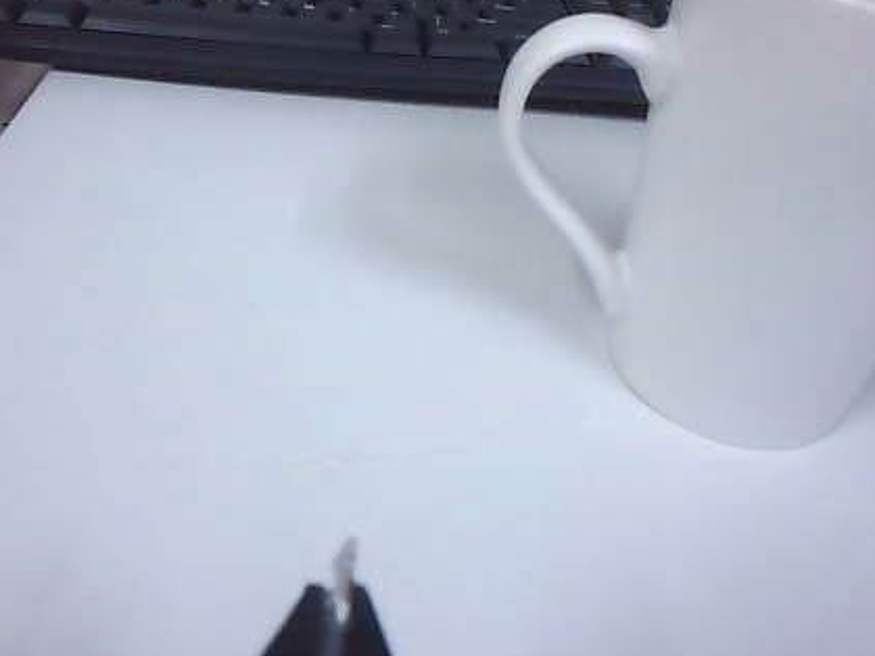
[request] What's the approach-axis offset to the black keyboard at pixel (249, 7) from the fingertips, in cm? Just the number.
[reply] 34.7
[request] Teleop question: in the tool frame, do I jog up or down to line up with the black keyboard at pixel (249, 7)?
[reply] down
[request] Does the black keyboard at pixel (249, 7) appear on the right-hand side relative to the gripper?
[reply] Nope.
